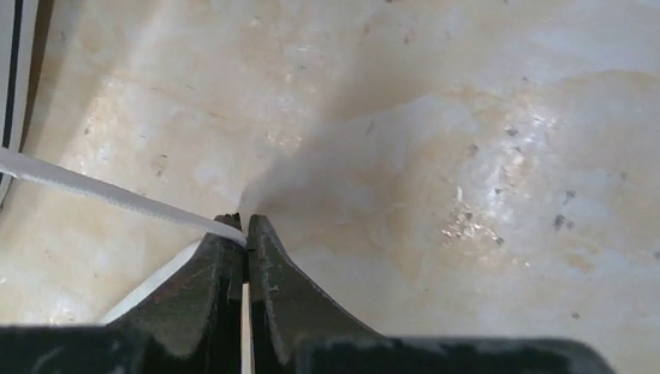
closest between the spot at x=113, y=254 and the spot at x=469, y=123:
spot at x=469, y=123
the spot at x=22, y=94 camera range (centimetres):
14.5
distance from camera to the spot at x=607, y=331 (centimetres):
15.4
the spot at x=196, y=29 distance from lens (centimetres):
14.5
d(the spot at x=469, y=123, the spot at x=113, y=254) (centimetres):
12.0
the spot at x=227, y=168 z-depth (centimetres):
15.6
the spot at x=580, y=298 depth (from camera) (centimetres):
15.3
